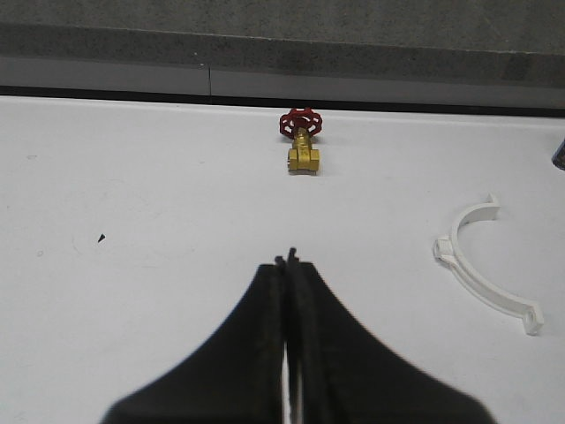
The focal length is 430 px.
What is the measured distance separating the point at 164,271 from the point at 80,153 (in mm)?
197

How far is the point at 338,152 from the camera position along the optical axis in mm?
528

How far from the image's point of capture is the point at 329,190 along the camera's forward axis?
48.0 centimetres

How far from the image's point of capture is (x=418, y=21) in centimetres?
58.9

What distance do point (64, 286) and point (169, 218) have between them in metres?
0.109

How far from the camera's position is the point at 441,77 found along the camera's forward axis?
56.5cm

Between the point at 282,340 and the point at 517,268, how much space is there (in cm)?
40.7

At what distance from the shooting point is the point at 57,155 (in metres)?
0.486

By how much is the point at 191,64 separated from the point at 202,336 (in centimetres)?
34.2

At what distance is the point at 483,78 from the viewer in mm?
569

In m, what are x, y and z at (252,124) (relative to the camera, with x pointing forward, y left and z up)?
(0.557, 0.039, 0.088)

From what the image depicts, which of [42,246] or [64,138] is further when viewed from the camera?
[64,138]

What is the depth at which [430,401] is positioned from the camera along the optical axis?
0.198ft

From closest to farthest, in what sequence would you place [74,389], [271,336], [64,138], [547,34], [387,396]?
1. [387,396]
2. [271,336]
3. [74,389]
4. [64,138]
5. [547,34]

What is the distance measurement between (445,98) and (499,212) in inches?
7.63

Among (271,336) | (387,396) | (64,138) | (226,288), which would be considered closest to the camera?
(387,396)

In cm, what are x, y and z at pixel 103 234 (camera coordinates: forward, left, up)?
(41.2, 17.0, -4.0)

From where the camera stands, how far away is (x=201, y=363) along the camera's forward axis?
7.2 centimetres

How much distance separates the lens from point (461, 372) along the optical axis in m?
0.342

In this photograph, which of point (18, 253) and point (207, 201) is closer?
point (18, 253)

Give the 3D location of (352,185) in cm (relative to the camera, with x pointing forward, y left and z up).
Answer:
(48.8, -7.8, 0.7)

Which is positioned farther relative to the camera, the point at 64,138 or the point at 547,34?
the point at 547,34

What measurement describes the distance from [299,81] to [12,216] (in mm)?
361
